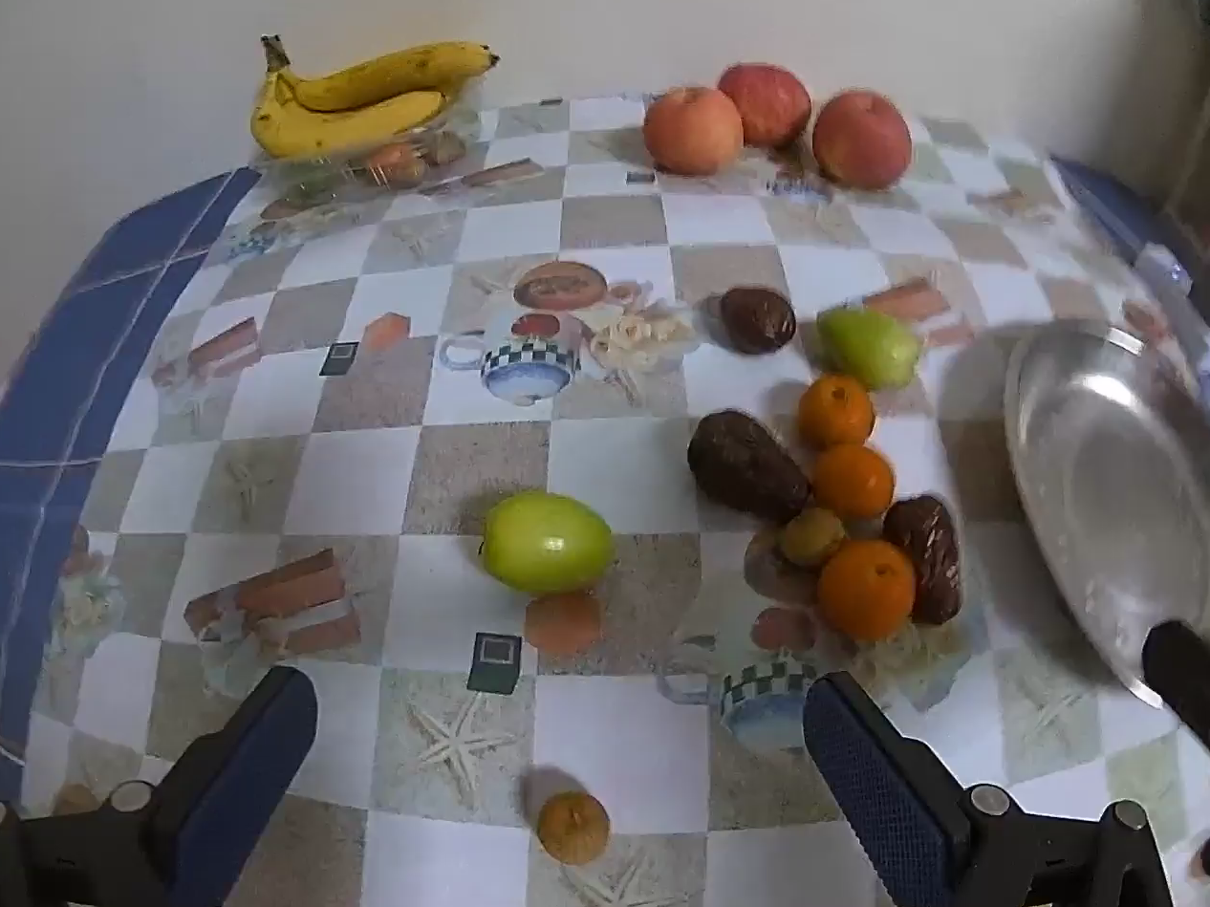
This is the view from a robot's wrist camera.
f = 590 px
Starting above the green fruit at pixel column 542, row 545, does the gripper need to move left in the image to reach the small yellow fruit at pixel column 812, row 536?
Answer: no
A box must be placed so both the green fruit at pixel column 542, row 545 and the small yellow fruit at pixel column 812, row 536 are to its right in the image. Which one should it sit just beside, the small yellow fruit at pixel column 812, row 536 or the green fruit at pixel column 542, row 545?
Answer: the green fruit
